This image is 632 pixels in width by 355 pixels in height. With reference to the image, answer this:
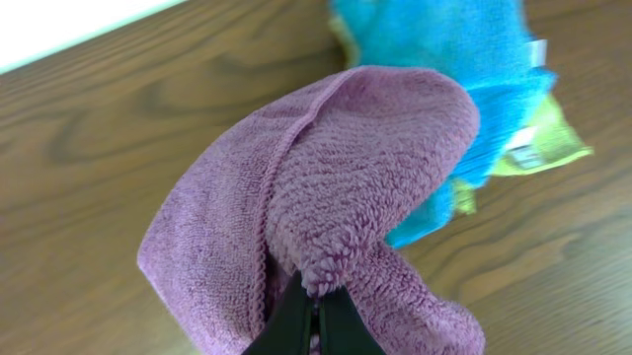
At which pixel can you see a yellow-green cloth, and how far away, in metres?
(542, 143), 0.270 metres

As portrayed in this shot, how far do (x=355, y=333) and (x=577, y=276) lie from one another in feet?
0.990

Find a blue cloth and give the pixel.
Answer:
[464, 59]

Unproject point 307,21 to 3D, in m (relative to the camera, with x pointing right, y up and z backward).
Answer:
(-0.005, 0.143, -0.294)

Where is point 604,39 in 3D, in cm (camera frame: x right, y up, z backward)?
(26.2, 12.3, -28.6)

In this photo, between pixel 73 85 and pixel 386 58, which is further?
pixel 73 85

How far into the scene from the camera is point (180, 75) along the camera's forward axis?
11.50 inches

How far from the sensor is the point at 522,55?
238 mm

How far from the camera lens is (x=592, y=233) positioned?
0.271 m

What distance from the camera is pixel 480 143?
0.243 meters

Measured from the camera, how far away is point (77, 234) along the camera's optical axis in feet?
0.920

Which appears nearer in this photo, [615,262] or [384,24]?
[384,24]

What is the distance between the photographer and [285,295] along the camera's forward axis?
7.7 cm

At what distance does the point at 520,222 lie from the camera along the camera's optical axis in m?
0.273

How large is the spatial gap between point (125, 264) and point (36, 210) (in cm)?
9.7

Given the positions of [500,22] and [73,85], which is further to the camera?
[73,85]

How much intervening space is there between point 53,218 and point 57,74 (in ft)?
0.437

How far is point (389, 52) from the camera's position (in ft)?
0.799

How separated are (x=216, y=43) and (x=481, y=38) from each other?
0.222 meters
